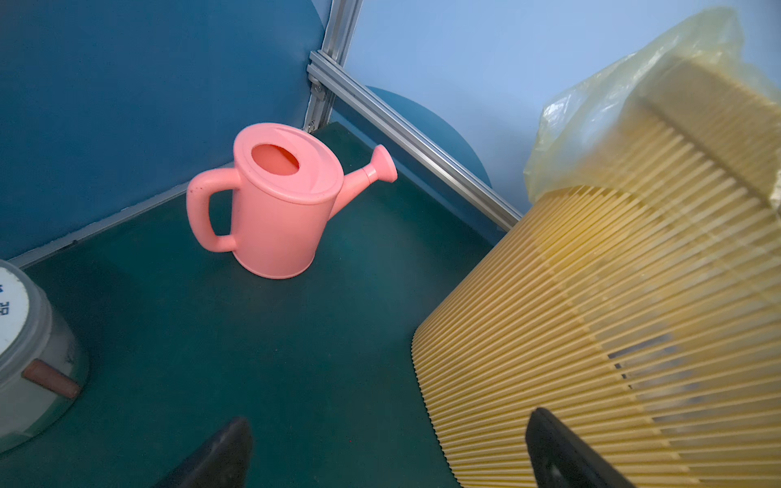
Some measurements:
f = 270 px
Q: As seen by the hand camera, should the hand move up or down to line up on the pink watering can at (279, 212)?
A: Up.
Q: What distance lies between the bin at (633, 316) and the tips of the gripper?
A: Around 14.2 cm.
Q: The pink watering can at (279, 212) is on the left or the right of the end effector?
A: Left.
